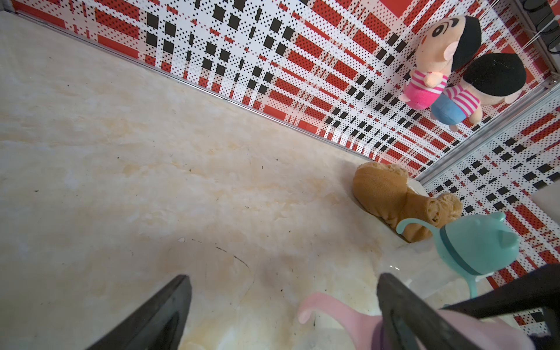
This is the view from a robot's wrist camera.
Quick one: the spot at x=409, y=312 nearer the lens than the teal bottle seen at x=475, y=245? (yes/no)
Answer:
yes
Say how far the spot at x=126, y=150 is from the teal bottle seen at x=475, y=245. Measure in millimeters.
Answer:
Just about 471 millimeters.
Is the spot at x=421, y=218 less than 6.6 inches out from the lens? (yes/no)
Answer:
no
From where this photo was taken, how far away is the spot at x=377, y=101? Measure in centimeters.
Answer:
Around 58.0 centimeters.
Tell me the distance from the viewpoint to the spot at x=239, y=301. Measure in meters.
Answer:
Maybe 0.219 meters.
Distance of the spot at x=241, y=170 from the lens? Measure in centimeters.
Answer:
It's roughly 34.5 centimeters from the lens.
